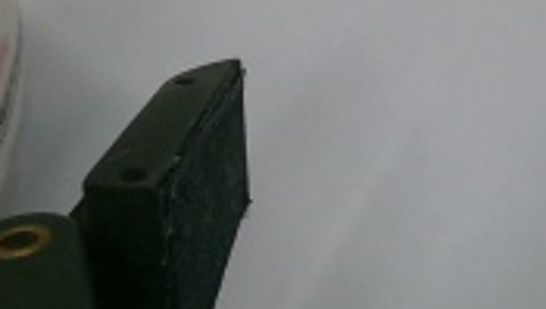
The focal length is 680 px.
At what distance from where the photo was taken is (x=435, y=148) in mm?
192

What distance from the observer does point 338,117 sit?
0.195 metres

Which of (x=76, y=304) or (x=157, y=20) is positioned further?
(x=157, y=20)

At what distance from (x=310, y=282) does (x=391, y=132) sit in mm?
49

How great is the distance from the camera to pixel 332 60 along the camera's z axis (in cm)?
20.2

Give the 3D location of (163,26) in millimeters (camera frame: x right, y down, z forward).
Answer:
(-32, -38, 206)

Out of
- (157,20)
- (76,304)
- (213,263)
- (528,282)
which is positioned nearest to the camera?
(76,304)

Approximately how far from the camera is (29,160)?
19.0 cm

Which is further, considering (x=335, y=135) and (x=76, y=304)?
(x=335, y=135)

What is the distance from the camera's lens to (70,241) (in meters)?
0.074

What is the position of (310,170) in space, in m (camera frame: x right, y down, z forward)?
(0.011, 0.004, 0.189)

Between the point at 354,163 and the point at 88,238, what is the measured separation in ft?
0.399

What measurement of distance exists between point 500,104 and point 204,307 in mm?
139

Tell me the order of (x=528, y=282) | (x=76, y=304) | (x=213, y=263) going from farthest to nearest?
(x=528, y=282), (x=213, y=263), (x=76, y=304)

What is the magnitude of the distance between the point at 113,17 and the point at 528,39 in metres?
0.129

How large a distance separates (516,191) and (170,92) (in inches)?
4.92

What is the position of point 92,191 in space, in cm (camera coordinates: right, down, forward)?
(-1.9, 0.4, 7.5)

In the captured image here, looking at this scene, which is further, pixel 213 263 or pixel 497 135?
pixel 497 135

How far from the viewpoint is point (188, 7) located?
0.209 meters

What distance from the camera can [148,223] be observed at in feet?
0.243

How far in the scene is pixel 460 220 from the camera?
0.604 ft

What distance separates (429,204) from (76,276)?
133mm

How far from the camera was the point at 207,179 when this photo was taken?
8.8 centimetres
